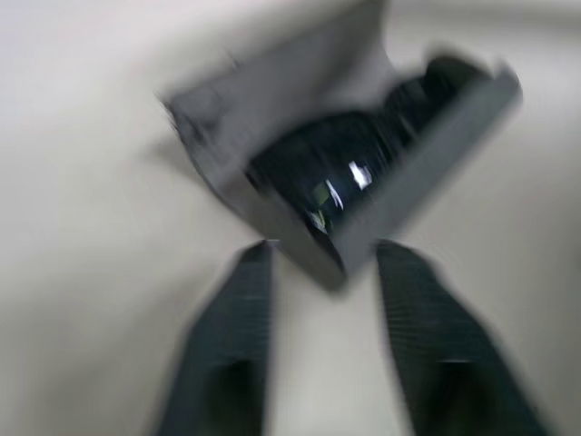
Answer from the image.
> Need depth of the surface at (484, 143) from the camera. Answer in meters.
The z-distance from the camera to the surface at (484, 143) is 0.20 m.
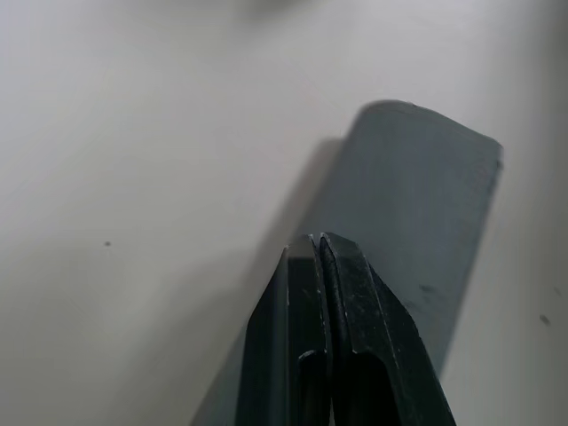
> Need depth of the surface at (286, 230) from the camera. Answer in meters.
The z-distance from the camera to the surface at (286, 230) is 0.13 m.
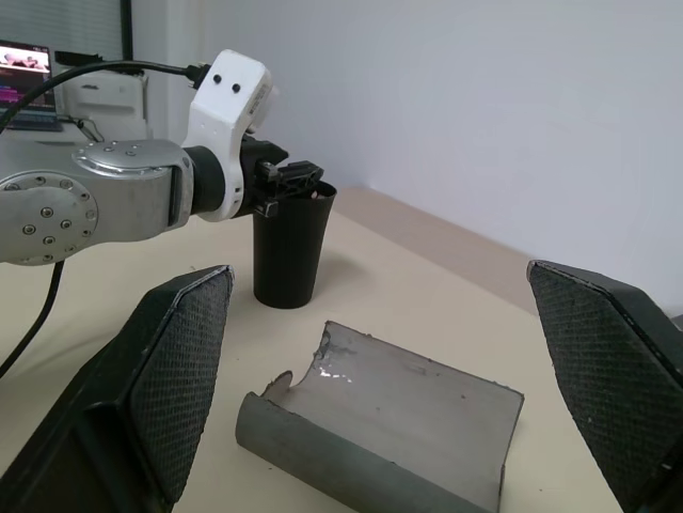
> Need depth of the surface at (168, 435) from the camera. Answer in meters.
The z-distance from the camera to the surface at (168, 435) is 0.07 m.
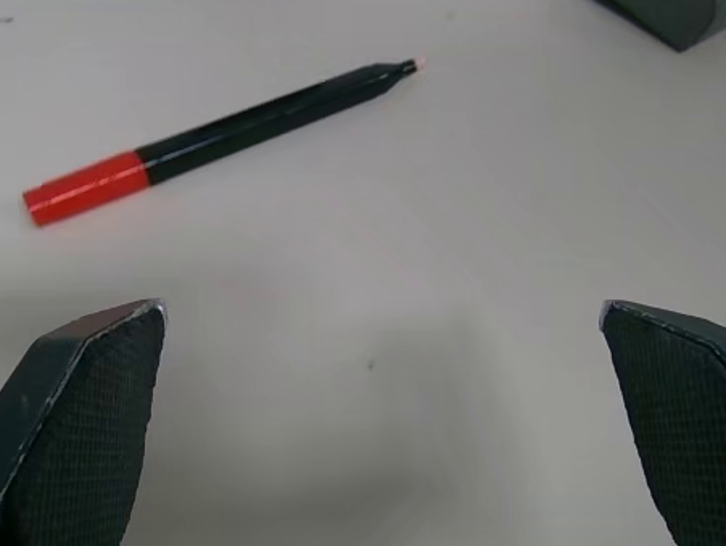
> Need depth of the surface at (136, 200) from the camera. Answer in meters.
The z-distance from the camera to the surface at (136, 200) is 0.17 m.
